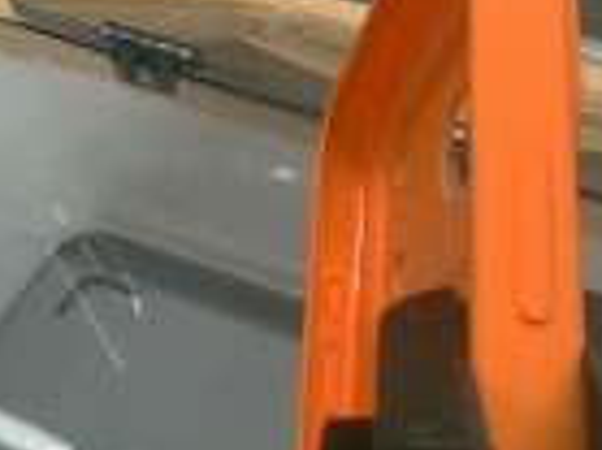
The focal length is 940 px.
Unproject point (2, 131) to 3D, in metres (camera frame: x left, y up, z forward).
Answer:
(0.094, 0.029, 0.322)

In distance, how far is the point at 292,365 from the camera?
1.027 feet

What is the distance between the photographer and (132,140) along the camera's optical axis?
0.38m

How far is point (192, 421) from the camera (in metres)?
0.31

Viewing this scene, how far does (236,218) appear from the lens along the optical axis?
353 millimetres

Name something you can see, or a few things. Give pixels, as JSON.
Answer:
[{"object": "phone case", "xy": [461, 131]}]

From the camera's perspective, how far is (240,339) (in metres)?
0.32

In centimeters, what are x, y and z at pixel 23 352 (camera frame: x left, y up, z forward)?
(9.3, -4.4, 33.1)

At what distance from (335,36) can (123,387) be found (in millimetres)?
188

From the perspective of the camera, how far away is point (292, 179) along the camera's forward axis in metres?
0.36

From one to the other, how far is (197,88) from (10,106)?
8.2 cm

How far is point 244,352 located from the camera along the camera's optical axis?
0.32m

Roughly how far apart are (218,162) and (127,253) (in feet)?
0.17

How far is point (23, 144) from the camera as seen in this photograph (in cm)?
33.4
